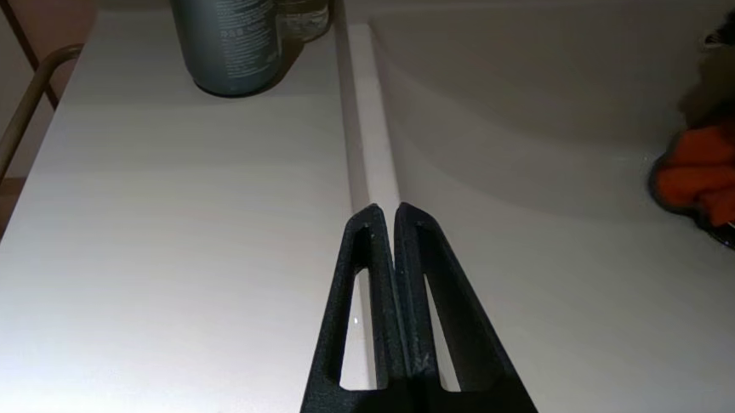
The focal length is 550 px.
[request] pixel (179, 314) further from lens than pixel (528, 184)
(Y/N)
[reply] N
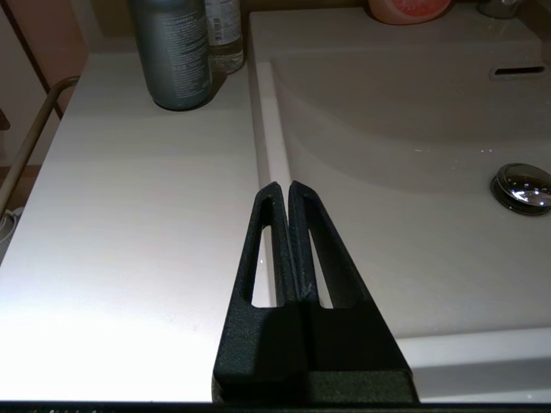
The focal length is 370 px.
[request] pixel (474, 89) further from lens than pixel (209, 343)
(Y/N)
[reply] Y
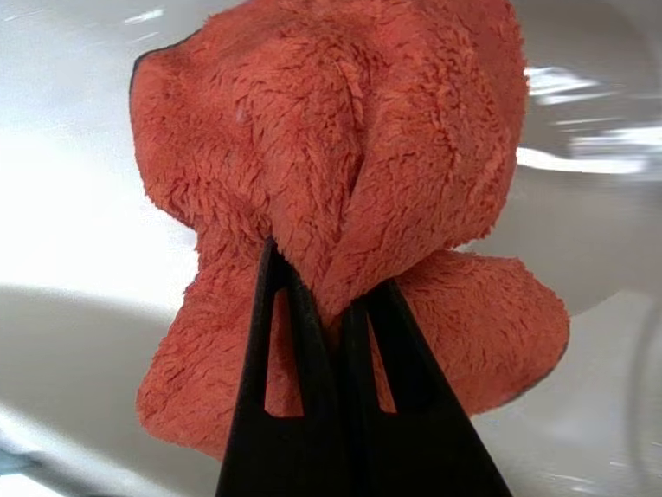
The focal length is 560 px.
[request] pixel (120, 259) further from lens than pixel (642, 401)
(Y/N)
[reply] Y
